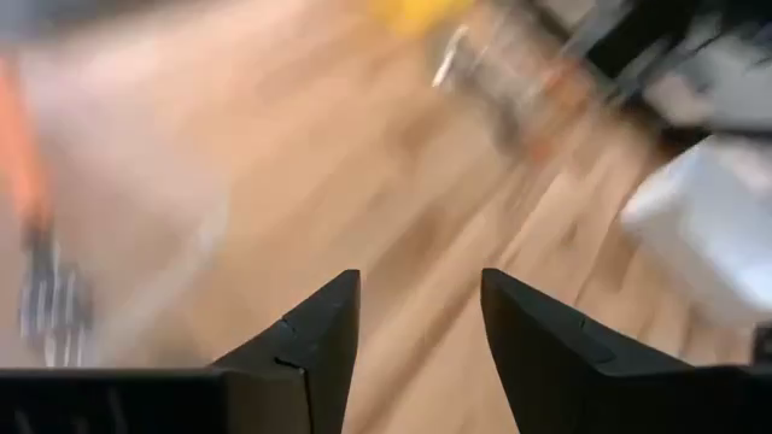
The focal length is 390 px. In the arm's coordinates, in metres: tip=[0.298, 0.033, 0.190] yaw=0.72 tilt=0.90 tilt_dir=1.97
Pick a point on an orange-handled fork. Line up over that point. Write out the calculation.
Orange-handled fork: pixel (35, 241)
Where the gripper would land: (296, 372)
Offset right in the picture ≈ -0.175 m
Offset up in the picture ≈ 0.070 m
Picture right, in the arm's axes = (cos(yaw), sin(yaw)) = (cos(0.72), sin(0.72)) = (0.752, 0.659)
Picture up, in the arm's axes = (-sin(yaw), cos(yaw)) = (-0.659, 0.752)
Move = offset right × picture right + offset up × picture up = -0.175 × (0.752, 0.659) + 0.070 × (-0.659, 0.752) = (-0.178, -0.063) m
New position = tip + move = (0.298, 0.033) + (-0.178, -0.063) = (0.120, -0.030) m
Length of the move = √((-0.178)² + (-0.063)²) = 0.189 m
Lined up to begin with (within 0.02 m)? 0.189 ≥ 0.02, so no
